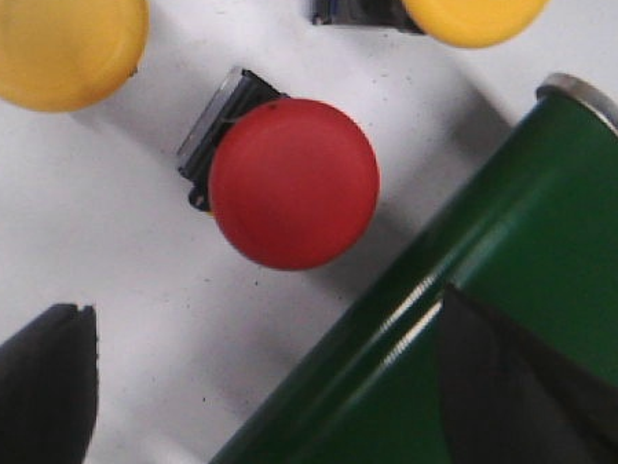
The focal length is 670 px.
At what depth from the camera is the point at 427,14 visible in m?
0.147

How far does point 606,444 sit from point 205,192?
122 mm

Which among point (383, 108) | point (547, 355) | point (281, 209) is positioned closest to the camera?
point (547, 355)

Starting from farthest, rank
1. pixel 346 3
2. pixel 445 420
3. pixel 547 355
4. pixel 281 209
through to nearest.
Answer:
pixel 346 3 > pixel 281 209 > pixel 445 420 > pixel 547 355

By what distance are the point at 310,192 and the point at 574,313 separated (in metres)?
0.081

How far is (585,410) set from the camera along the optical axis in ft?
0.268

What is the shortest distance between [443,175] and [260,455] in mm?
117

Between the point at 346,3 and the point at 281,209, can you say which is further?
the point at 346,3

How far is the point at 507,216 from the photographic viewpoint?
0.170 m

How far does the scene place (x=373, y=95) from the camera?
225 millimetres

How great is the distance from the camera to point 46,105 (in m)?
0.131

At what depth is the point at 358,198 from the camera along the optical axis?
151 millimetres

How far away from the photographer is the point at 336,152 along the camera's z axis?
147 millimetres

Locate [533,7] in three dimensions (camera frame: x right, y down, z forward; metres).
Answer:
(0.050, -0.050, 0.151)

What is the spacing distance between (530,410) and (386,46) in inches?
6.10

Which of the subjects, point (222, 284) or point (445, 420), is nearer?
point (445, 420)

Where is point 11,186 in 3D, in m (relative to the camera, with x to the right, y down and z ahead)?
(-0.091, -0.014, 0.201)

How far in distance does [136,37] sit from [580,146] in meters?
0.109

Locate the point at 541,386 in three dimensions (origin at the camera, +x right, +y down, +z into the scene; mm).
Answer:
(29, 19, 89)

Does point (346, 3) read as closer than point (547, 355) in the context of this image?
No

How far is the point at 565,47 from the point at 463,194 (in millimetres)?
97

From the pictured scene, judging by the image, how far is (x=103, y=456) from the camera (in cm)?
23.3

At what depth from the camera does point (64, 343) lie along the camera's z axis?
104 millimetres
